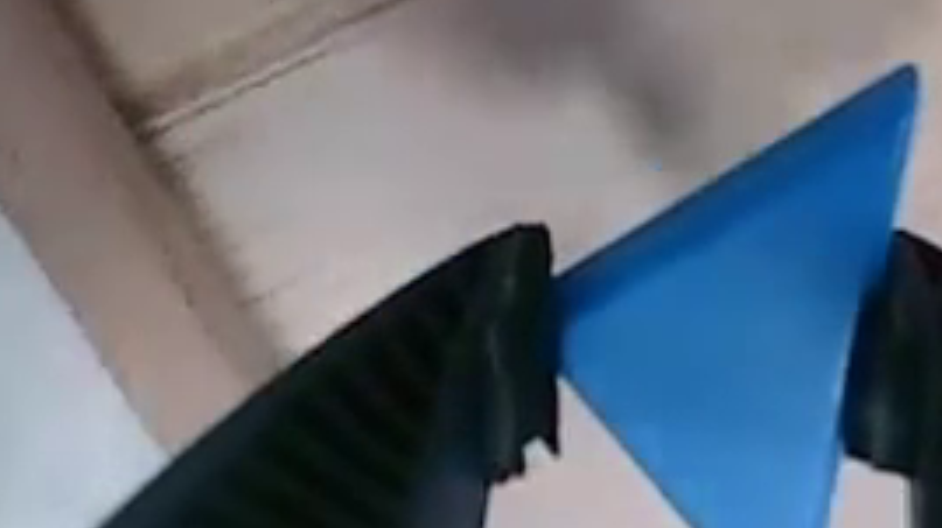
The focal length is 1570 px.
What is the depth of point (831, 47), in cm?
13.5
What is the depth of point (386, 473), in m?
0.095
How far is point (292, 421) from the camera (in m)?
0.098
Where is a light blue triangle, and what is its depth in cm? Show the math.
Location: (712, 319)
Opposite edges: (563, 292), (850, 355)
Span in pixels = √((850 − 563)² + (355 − 292)²) = 294 px
Real span ≈ 2.2 cm
Distance = focal length × real span ÷ span in pixels = 1570 × 2.2 ÷ 294 = 11.7 cm
